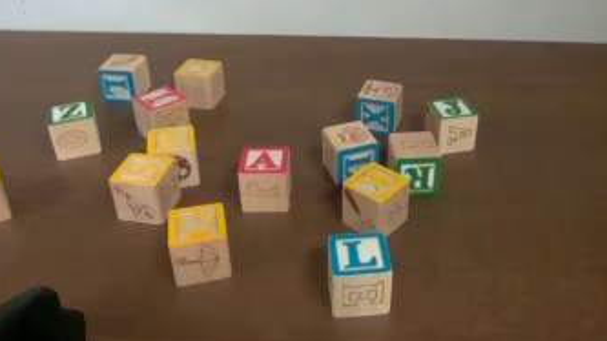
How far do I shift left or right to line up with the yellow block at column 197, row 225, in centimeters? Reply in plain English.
The arm's lateral step to align the jaws with the yellow block at column 197, row 225 is 8.7 centimeters left.
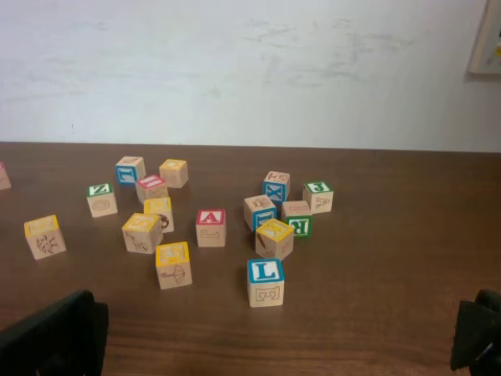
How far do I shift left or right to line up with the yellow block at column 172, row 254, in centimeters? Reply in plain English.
The arm's lateral step to align the jaws with the yellow block at column 172, row 254 is 8.7 centimeters left.
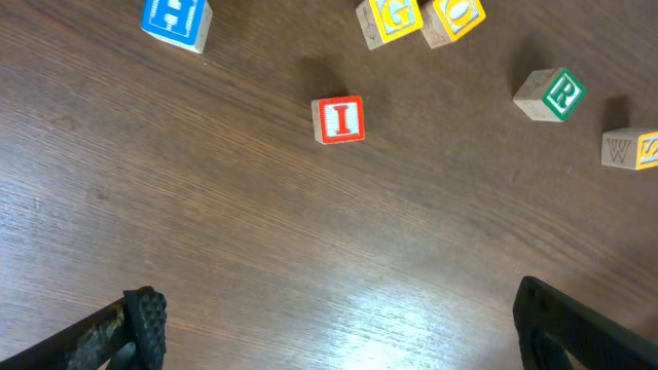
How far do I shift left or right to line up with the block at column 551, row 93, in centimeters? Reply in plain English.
The arm's lateral step to align the jaws with the block at column 551, row 93 is 16.9 centimeters right.
